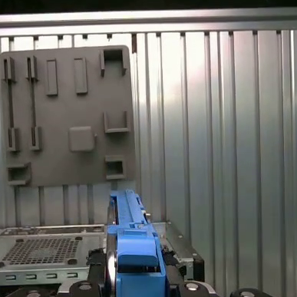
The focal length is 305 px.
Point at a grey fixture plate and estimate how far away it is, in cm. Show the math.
Position in the image: (68, 117)
Edges: (64, 49), (71, 184)
Size in pixels = sqrt((71 - 64)**2 + (184 - 49)**2) = 135 px
Physical size ~ 21.5 cm
Distance = focal length * physical size / size in pixels = 305 * 21.5 / 135 = 48.6 cm
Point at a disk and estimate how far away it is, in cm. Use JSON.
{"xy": [133, 260], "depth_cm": 12.6}
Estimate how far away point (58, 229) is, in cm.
46.7
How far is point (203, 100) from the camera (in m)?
0.493
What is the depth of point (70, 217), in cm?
49.4
